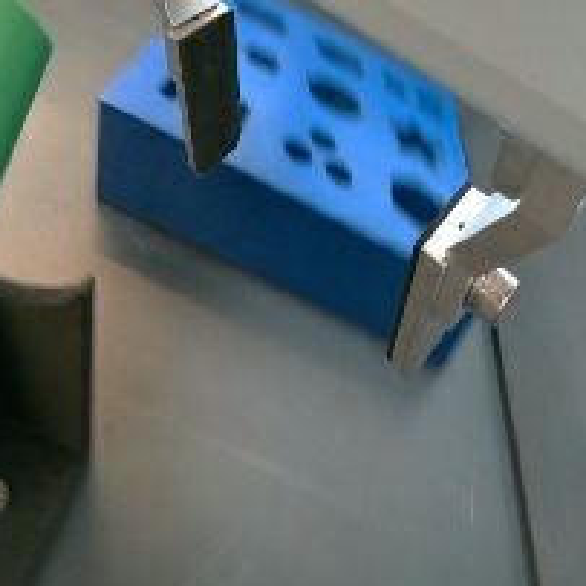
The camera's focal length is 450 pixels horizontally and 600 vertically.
<question>What's the 3D distance the spot at pixel (275, 128) to the spot at pixel (295, 197)? Answer in centimeters. Number only.</question>
<answer>5.2</answer>
<question>depth from camera for the spot at pixel (275, 128)
Answer in centimeters. Number only.</question>
<answer>28.1</answer>
<question>Range to the spot at pixel (295, 197)? Answer in centimeters. Number only.</question>
<answer>24.7</answer>
<question>How far is the spot at pixel (318, 547) located from the spot at pixel (521, 246)? Answer in centimeters. Number only.</question>
<answer>13.8</answer>
<question>I need to know which of the spot at pixel (229, 344) and the spot at pixel (168, 18) is farther from the camera.</question>
<answer>spot at pixel (229, 344)</answer>
<question>The spot at pixel (318, 547) — depth? Answer in centimeters. Number only.</question>
<answer>19.3</answer>
